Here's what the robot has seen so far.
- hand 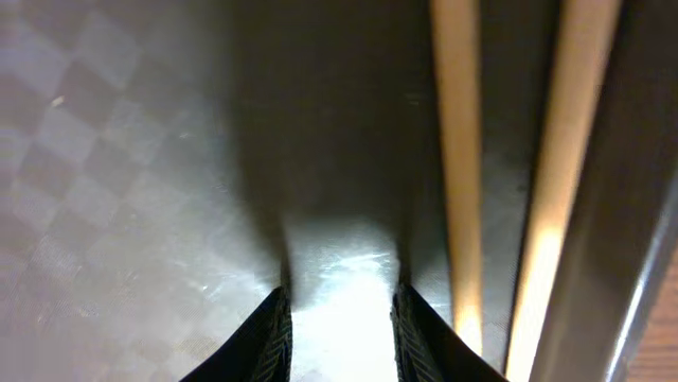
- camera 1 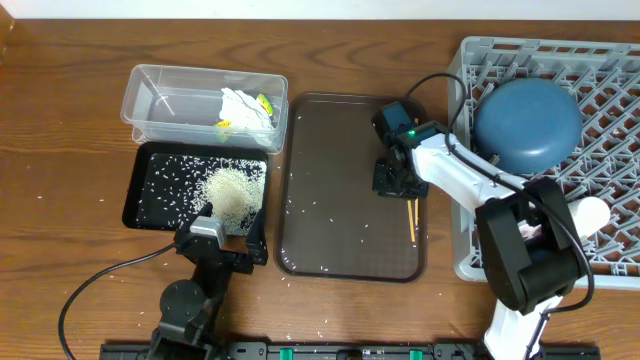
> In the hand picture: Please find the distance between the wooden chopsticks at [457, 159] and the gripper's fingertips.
5.3 cm from the fingertips.
